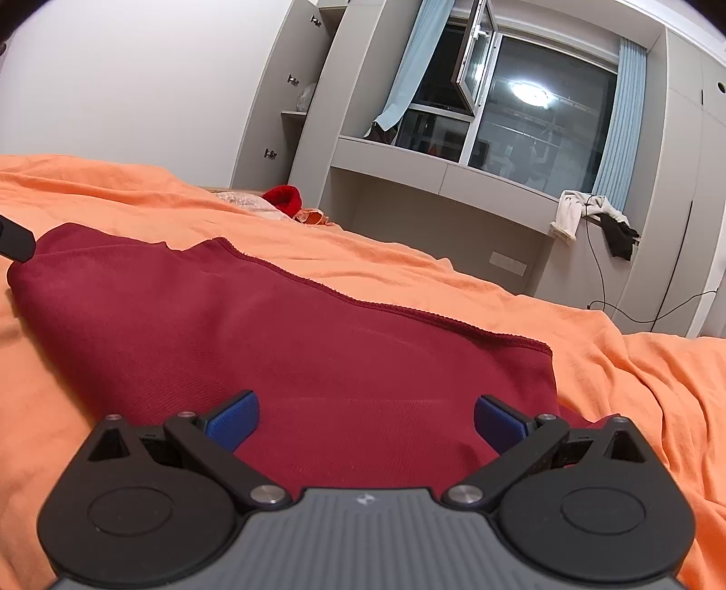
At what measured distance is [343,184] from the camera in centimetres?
212.2

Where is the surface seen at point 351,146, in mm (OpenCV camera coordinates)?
(-104, -1032, 1829)

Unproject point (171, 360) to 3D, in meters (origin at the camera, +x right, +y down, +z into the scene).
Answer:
(-0.102, 0.021, 0.152)

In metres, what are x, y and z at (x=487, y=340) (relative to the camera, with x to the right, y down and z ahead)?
(0.106, 0.019, 0.290)

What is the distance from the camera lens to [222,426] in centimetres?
9.6

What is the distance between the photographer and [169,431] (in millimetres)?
74

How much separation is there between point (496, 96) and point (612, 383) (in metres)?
2.702

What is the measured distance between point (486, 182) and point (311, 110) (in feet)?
3.929

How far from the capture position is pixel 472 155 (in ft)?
7.533

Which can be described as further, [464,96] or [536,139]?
[536,139]

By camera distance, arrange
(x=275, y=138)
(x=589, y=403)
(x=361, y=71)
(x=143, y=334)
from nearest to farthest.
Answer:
(x=143, y=334) → (x=589, y=403) → (x=361, y=71) → (x=275, y=138)

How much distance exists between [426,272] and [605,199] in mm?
1700

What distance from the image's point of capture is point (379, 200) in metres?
2.335

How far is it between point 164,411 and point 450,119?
2727 mm

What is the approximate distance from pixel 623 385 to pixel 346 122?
2.063m

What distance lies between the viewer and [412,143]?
2.419 meters

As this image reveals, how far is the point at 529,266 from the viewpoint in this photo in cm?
205.9

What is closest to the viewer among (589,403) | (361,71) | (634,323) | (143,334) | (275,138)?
(143,334)

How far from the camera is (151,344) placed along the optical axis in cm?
15.1

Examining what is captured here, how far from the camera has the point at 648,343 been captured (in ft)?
1.482

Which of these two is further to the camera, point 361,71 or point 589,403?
point 361,71

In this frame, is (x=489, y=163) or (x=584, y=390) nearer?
(x=584, y=390)

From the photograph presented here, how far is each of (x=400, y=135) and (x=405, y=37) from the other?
2.765ft
